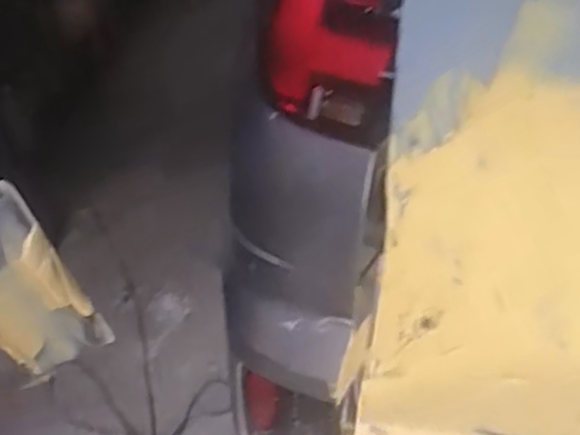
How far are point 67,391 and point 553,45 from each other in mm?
1657

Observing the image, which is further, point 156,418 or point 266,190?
point 156,418

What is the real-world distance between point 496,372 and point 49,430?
1.56m

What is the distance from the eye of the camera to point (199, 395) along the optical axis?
171.8 cm

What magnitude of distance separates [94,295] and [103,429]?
404 millimetres

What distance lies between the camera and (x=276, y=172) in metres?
0.74

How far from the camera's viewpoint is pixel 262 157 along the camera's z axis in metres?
0.74

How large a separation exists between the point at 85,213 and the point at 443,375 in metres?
2.02

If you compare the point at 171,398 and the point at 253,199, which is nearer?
the point at 253,199

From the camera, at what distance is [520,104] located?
0.810ft

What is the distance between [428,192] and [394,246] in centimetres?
2.4

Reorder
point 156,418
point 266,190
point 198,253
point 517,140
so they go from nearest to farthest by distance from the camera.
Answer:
point 517,140, point 266,190, point 156,418, point 198,253

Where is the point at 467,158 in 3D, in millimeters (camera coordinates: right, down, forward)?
(60, -20, 250)

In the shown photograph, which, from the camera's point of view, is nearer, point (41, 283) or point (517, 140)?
point (517, 140)

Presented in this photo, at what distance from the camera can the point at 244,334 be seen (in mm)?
879

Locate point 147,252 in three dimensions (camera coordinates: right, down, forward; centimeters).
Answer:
(-42.8, 10.4, 209.7)

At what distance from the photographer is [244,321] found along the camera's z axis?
87.0cm

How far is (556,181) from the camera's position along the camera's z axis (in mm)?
250

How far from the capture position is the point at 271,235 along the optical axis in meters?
0.79

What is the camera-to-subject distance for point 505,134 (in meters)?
0.25

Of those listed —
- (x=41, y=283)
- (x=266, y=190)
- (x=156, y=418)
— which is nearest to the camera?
(x=41, y=283)

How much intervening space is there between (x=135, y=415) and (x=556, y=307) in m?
1.56

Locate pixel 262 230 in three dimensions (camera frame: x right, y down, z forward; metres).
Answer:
(-0.031, 0.014, 0.791)
